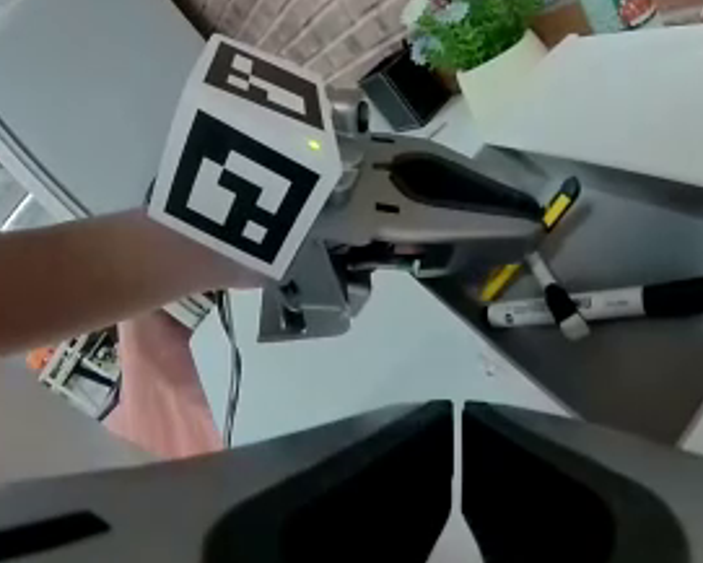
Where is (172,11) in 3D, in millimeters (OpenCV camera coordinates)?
(-495, -649, 859)

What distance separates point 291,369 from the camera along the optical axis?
1.387 ft

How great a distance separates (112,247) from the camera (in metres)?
0.207

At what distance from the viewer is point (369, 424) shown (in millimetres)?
100

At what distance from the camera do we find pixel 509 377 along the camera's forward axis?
225 millimetres

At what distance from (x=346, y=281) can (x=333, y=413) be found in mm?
163

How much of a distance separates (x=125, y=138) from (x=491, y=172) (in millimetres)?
932

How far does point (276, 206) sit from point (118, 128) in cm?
93.3

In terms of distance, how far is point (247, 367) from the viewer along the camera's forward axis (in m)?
0.505

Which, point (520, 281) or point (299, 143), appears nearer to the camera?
point (299, 143)

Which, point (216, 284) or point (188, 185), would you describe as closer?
point (188, 185)

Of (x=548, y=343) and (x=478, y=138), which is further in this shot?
(x=478, y=138)

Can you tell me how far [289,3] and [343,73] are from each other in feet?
0.615

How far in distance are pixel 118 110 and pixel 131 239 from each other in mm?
861

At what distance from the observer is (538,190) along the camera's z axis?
287 mm

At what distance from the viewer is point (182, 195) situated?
6.13 inches

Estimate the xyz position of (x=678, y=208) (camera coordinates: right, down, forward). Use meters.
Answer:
(0.190, -0.038, 0.175)

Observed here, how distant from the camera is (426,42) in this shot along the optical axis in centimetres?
44.1

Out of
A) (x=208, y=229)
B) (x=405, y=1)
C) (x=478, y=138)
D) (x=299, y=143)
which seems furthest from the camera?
(x=405, y=1)

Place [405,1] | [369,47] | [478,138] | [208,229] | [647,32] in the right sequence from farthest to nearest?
[369,47] → [405,1] → [478,138] → [647,32] → [208,229]

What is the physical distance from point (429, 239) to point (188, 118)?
0.112 m

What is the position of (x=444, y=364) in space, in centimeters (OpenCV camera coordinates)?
(6.3, 6.0, 27.1)

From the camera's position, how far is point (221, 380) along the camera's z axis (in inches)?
21.22
